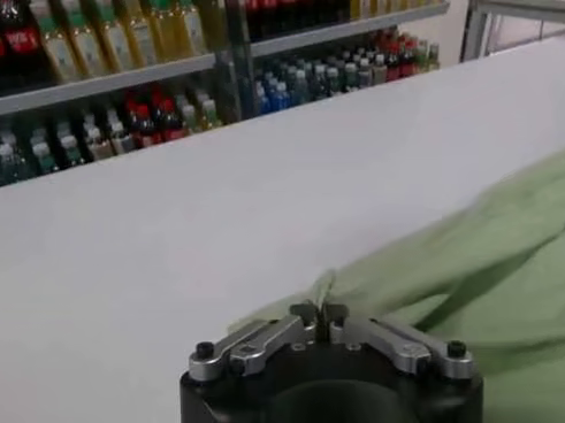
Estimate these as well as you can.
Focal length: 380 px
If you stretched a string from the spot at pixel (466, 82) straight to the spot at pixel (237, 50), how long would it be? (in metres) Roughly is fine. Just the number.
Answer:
0.70
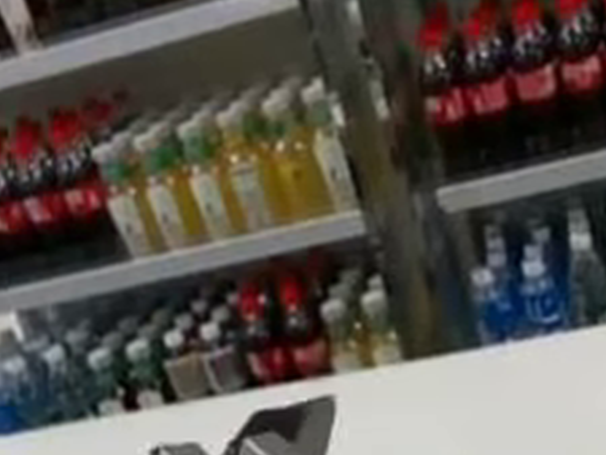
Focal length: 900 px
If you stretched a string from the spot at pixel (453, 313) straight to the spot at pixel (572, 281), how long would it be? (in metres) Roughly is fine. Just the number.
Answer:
0.19
